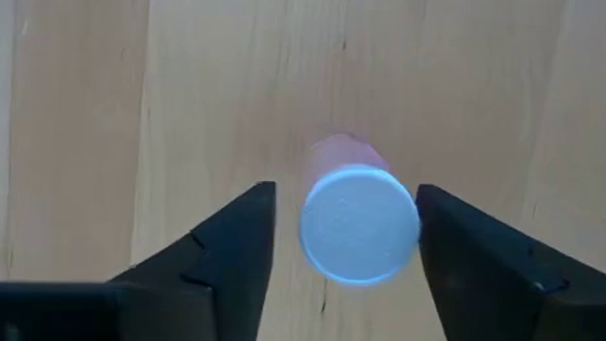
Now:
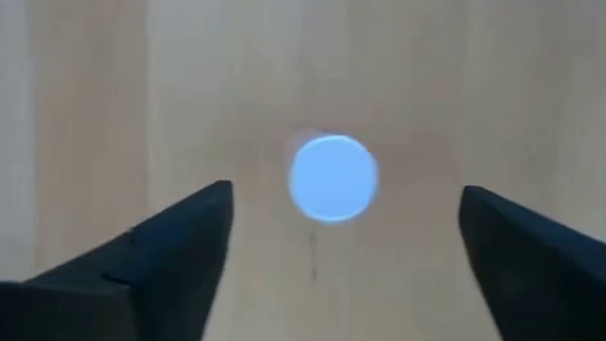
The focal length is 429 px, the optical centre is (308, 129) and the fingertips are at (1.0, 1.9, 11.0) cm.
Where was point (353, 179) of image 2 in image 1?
[384, 233]
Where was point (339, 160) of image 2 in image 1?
[371, 204]
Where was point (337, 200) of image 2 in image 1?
[358, 258]
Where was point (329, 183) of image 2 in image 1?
[351, 233]
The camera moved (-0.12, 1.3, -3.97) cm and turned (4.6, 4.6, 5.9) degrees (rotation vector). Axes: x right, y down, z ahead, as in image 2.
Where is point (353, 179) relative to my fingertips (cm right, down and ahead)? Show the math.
In image 1: (384, 233)
Lens distortion: small
Without the rotation = (384, 233) rotated by (-4.6, -4.6, -5.9) degrees = (362, 262)
Disparity in y = 262 - 179 = 83 px
Pixels from centre = 262 - 129 = 133 px
Depth = (focal length · move down - pixels from centre · move ahead) / disparity = (429 · 1.3 - 133 · (-3.97)) / 83 = (557.7 - (-528.01)) / 83 = 1085.71 / 83 = 13.1 cm
Right of the camera = (x - centre x) · depth / focal length = (353 - 308) · 13.1 / 429 = 1.4 cm
Down from the camera = (y - centre y) · depth / focal length = (179 - 129) · 13.1 / 429 = 1.5 cm
Offset = (right, down, depth) - fingertips = (1.4, 1.5, 13.1) - (1.0, 1.9, 11.0) = (0.4, -0.4, 2.1) cm
Would closing now pinch that exact spot? no
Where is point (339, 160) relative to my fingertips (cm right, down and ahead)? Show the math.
In image 1: (371, 204)
Lens distortion: small
Without the rotation = (371, 204) rotated by (-4.6, -4.6, -5.9) degrees = (346, 234)
Disparity in y = 234 - 160 = 74 px
Pixels from centre = 234 - 129 = 105 px
Depth = (focal length · move down - pixels from centre · move ahead) / disparity = (429 · 1.3 - 105 · (-3.97)) / 74 = (557.7 - (-416.85)) / 74 = 974.55 / 74 = 13.2 cm
Right of the camera = (x - centre x) · depth / focal length = (339 - 308) · 13.2 / 429 = 1.0 cm
Down from the camera = (y - centre y) · depth / focal length = (160 - 129) · 13.2 / 429 = 1.0 cm
Offset = (right, down, depth) - fingertips = (1.0, 1.0, 13.2) - (1.0, 1.9, 11.0) = (0.0, -0.9, 2.2) cm
Would closing now pinch that exact spot? no
